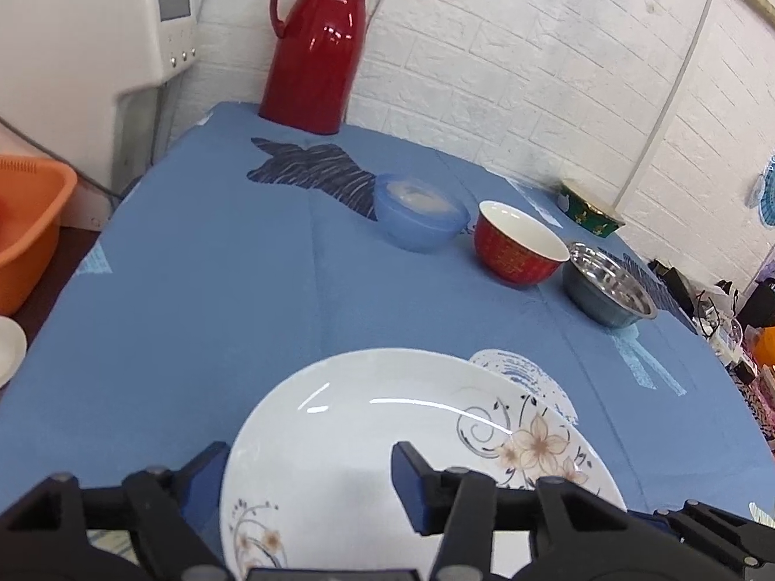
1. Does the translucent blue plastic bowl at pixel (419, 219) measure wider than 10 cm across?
no
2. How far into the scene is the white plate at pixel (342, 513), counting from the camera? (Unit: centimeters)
16.3 cm
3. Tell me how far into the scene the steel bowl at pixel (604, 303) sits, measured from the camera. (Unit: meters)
0.400 m
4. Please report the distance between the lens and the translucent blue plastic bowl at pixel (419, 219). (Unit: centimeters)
37.5 cm
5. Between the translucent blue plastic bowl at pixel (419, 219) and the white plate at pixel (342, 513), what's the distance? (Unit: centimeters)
28.7 cm
